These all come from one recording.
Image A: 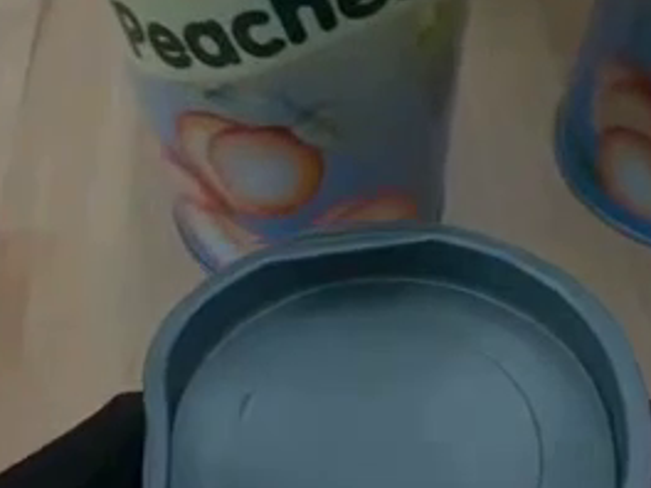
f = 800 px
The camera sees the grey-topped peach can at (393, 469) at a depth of 9 cm.
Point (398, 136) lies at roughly 15 cm from the camera.
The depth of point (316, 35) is 12 cm.
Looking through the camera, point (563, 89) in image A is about 23 cm away.
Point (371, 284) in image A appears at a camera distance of 11 cm.
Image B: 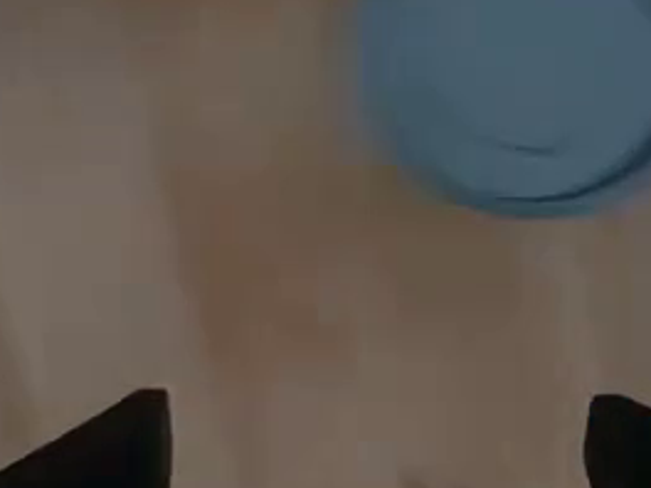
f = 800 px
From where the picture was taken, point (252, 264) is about 20 cm away.
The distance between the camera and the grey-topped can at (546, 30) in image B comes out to 15 cm.
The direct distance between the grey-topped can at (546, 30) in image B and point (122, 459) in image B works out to 11 cm.
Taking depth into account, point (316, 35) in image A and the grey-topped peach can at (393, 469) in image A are 6 cm apart.
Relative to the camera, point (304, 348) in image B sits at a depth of 21 cm.
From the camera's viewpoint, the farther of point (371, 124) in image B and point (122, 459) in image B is point (371, 124) in image B.
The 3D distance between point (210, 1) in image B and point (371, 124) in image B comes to 5 cm.
